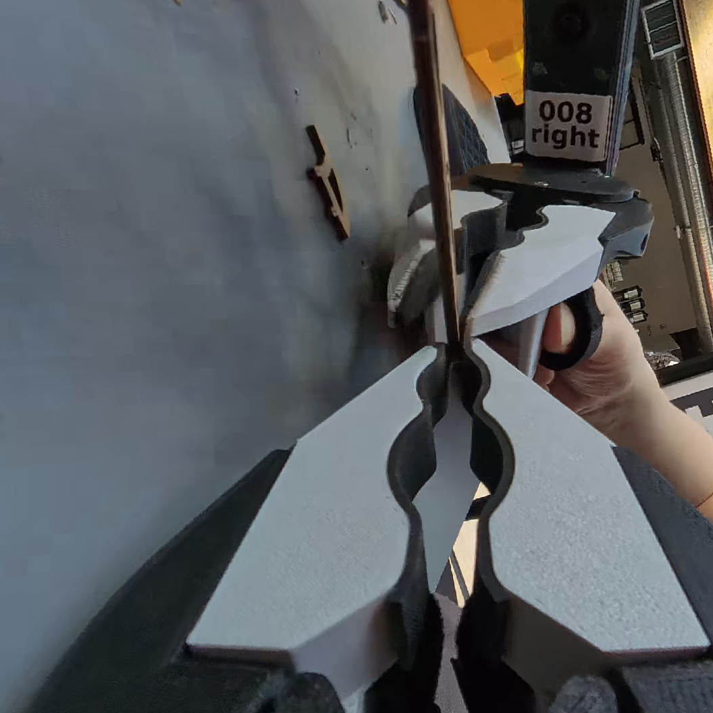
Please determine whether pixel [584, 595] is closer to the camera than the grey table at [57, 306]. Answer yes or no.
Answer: Yes.
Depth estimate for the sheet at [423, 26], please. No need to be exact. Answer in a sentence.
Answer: The distance from the camera to the sheet at [423, 26] is 10 cm.
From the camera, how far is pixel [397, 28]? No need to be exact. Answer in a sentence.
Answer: Pixel [397, 28] sits 32 cm from the camera.
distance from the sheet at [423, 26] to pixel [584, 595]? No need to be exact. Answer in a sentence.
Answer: Between the sheet at [423, 26] and pixel [584, 595], the distance is 9 cm.
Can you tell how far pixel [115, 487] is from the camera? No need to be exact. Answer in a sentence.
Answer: Looking through the camera, pixel [115, 487] is about 9 cm away.
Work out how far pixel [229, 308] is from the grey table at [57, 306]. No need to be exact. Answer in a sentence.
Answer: The grey table at [57, 306] lies at a distance from pixel [229, 308] of about 4 cm.
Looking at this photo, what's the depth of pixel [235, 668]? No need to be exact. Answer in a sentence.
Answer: Measured from the camera, pixel [235, 668] is 6 cm away.
